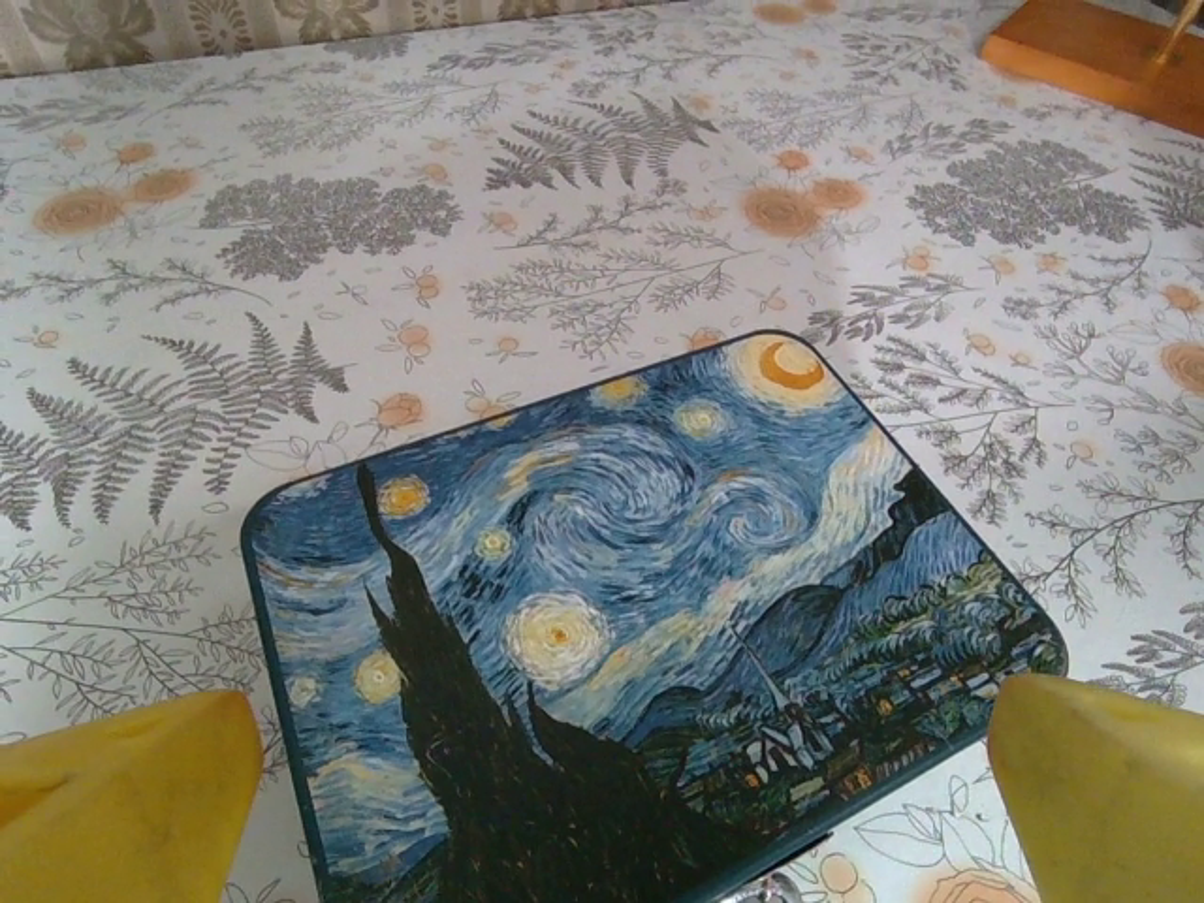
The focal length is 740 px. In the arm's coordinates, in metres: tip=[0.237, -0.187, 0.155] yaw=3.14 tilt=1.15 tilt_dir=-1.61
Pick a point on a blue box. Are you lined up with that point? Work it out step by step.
Blue box: pixel (621, 565)
Going straight down, the gripper lands at: (596, 839)
Error right in the picture ≈ 0.006 m
Error up in the picture ≈ 0.061 m
Picture right, in the arm's axes = (cos(yaw), sin(yaw)) = (cos(3.14), sin(3.14)) = (-1.000, 0.002)
Picture up, in the arm's axes = (-sin(yaw), cos(yaw)) = (-0.002, -1.000)
Move = error right × picture right + error up × picture up = 0.006 × (-1.000, 0.002) + 0.061 × (-0.002, -1.000) = (-0.006, -0.061) m
New position = tip + move = (0.237, -0.187) + (-0.006, -0.061) = (0.231, -0.248) m
Length of the move = √((-0.006)² + (-0.061)²) = 0.061 m
Lined up (within 0.02 m)? 0.061 ≥ 0.02, so no
